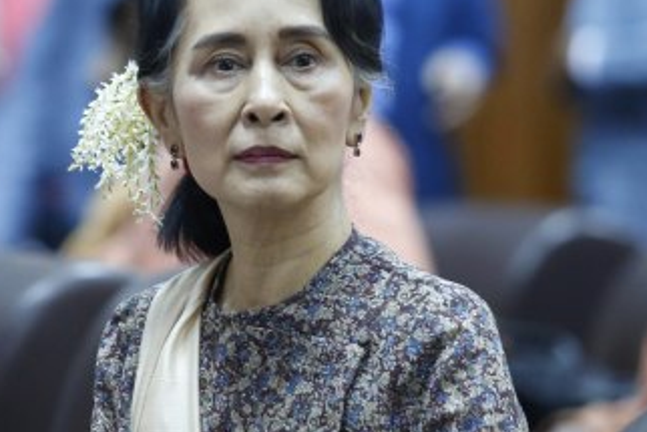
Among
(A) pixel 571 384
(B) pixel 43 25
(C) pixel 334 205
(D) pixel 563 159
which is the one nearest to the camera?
(C) pixel 334 205

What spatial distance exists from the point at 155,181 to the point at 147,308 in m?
0.11

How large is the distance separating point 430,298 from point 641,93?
7.29 m

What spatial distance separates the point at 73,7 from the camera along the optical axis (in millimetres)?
10320

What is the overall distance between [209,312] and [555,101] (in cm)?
1010

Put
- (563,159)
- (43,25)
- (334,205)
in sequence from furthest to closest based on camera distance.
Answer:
1. (563,159)
2. (43,25)
3. (334,205)

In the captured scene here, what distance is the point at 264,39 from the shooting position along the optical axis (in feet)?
13.1

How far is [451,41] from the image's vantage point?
467 inches

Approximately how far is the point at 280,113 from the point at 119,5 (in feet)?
17.2

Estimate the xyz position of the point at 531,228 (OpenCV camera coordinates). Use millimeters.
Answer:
(403, 23, 9923)

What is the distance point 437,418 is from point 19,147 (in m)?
6.68

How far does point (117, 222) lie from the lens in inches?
382

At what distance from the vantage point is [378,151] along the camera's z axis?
879cm

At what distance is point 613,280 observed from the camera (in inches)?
393

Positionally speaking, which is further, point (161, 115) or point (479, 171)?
point (479, 171)

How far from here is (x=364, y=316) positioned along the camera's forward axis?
399 centimetres

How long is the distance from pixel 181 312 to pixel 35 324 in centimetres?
270

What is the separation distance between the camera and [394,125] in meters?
11.8

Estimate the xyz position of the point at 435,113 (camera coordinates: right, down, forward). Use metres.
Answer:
(0.25, -0.23, 11.72)

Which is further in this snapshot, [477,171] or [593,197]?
[477,171]

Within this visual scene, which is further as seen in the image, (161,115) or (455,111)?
(455,111)

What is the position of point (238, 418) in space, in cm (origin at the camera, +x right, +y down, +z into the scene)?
(-7, 16, 407)

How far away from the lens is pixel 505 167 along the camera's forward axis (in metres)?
14.6
